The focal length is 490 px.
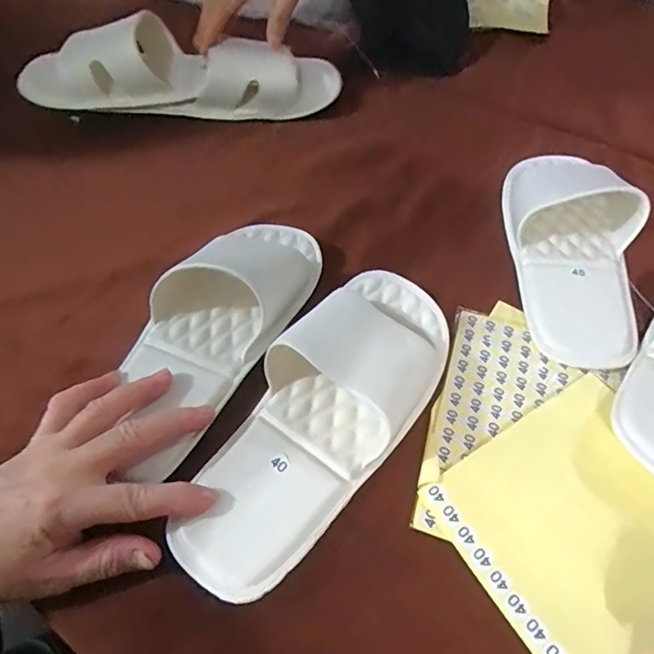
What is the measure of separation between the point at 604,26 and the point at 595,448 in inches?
23.74

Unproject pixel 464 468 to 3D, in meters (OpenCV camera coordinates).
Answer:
(0.087, 0.089, 0.307)

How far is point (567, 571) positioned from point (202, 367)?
10.00 inches

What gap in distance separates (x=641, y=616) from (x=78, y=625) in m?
0.303

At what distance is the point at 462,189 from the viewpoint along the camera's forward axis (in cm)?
47.6

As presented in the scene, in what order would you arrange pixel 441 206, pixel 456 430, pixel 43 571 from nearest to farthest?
pixel 43 571 < pixel 456 430 < pixel 441 206

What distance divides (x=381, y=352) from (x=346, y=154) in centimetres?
27.7

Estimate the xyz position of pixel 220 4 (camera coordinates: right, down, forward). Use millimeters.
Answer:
(-102, -309, 465)

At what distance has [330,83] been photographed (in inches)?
20.47

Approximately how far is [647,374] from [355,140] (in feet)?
1.147

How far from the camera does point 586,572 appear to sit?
0.275 meters

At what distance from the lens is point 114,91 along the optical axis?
0.467 m

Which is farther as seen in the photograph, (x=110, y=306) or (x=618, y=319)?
(x=110, y=306)

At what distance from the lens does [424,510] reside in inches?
11.59

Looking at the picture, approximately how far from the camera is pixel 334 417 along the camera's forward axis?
319 millimetres

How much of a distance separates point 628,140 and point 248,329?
46.2 centimetres

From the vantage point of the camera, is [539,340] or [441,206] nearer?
[539,340]

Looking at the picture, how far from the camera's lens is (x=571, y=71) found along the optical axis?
1.896 ft

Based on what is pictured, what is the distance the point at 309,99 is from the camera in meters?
0.516

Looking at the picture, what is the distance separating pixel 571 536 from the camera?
0.286 metres

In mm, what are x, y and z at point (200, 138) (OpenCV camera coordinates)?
(-129, -192, 495)

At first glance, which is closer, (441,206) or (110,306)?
(110,306)

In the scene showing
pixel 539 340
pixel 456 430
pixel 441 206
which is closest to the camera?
pixel 456 430
